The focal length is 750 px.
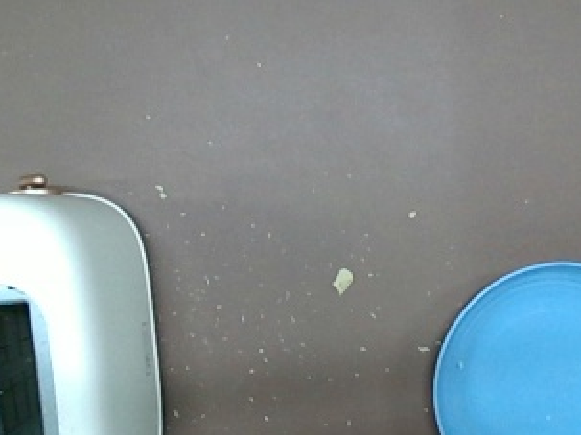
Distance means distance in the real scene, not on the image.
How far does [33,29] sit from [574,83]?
16.49 inches

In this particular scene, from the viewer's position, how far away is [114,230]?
0.527 m

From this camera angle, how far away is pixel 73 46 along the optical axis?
58.7 cm

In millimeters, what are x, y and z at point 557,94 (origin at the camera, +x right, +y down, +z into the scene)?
(212, -97, 575)

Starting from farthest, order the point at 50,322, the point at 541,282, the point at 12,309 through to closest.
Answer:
the point at 541,282
the point at 12,309
the point at 50,322

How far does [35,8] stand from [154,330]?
0.850ft

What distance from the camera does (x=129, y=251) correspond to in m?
0.542

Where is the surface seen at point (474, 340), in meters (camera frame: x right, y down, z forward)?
(0.145, 0.097, 0.570)

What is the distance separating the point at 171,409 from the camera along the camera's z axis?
1.917 ft

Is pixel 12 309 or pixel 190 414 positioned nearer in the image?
pixel 12 309

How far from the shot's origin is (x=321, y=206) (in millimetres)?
581

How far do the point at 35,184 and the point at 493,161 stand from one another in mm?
341

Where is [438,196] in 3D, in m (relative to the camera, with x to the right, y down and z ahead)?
(0.117, -0.016, 0.578)

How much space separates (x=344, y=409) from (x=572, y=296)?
0.661 feet

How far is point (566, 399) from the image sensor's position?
569 mm

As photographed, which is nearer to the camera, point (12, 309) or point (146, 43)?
point (12, 309)

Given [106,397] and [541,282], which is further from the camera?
[541,282]

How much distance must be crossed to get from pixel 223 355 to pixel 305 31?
0.850 feet

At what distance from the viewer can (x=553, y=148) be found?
575mm

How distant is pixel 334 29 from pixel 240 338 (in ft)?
0.821

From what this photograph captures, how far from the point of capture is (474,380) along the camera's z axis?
1.872ft

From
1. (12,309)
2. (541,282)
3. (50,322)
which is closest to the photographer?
(50,322)

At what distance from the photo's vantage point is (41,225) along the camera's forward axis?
43.1cm
